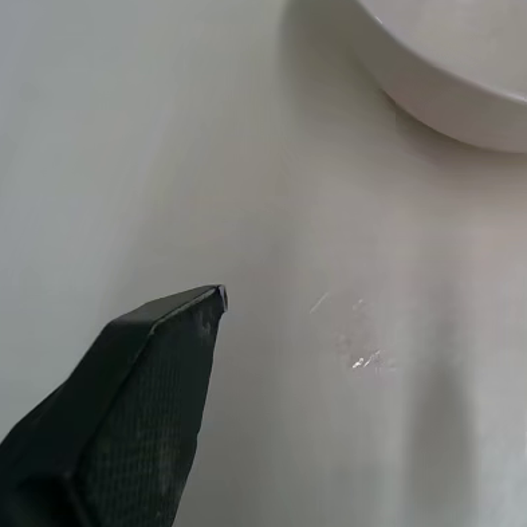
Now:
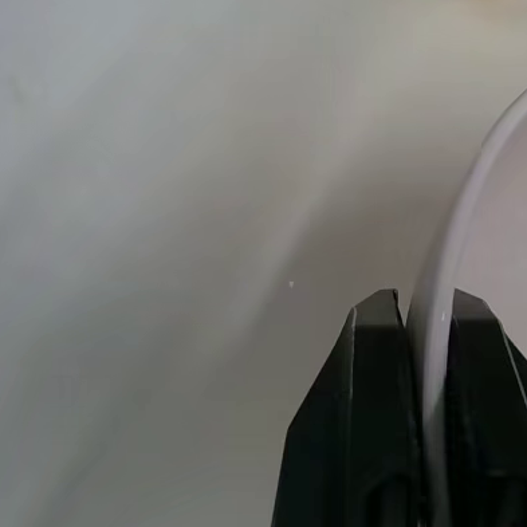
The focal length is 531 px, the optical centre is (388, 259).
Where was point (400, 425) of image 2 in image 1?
on the gripper
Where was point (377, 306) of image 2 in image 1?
on the gripper
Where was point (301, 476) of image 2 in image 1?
on the gripper
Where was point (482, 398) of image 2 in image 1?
on the gripper
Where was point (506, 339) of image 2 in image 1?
on the gripper
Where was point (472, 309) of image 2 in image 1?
on the gripper
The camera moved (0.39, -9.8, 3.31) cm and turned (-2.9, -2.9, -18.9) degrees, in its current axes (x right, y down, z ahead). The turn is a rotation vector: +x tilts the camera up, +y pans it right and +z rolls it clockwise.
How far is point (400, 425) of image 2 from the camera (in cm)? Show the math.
In image 1: it moves with the camera, so can't triangulate
Estimated depth ≈ 6.0 cm
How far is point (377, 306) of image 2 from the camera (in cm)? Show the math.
In image 1: it moves with the camera, so can't triangulate
Estimated depth ≈ 7.7 cm
